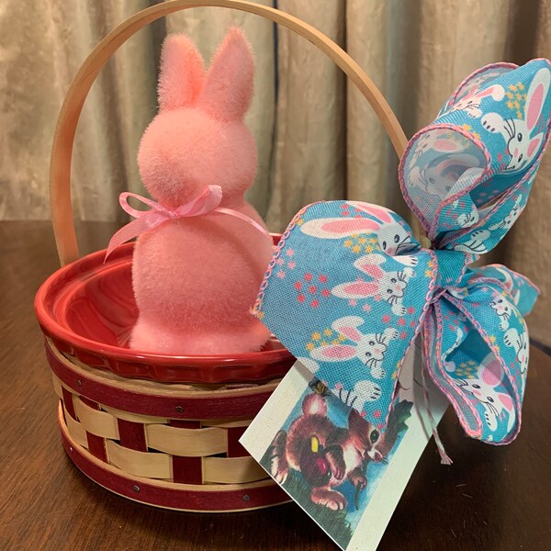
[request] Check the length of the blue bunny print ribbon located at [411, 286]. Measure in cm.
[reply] 15.5
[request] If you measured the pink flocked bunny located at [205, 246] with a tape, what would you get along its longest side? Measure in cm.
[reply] 15.4
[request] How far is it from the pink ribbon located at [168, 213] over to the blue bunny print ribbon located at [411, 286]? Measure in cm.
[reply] 13.2
